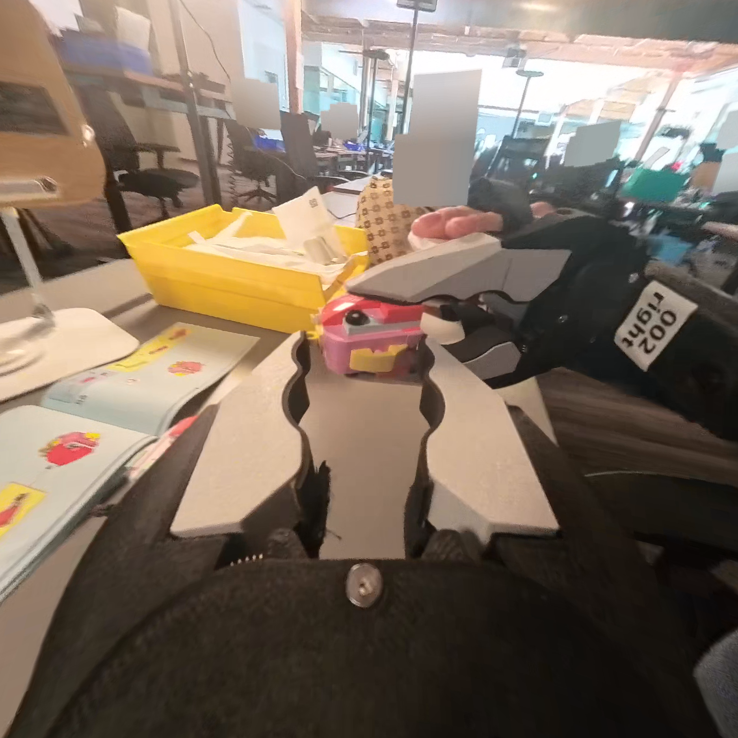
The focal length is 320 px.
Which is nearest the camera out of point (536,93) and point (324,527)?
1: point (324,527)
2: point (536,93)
1
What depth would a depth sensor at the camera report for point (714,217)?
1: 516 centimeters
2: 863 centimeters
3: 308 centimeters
3
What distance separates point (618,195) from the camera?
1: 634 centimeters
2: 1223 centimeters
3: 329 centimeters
3
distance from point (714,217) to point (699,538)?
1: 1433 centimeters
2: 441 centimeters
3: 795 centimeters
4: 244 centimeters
2
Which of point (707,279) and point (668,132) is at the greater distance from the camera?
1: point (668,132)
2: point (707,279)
1
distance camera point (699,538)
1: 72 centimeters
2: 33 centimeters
2
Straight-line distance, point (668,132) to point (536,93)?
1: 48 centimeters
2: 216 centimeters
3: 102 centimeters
2
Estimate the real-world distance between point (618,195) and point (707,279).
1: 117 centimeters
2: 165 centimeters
1
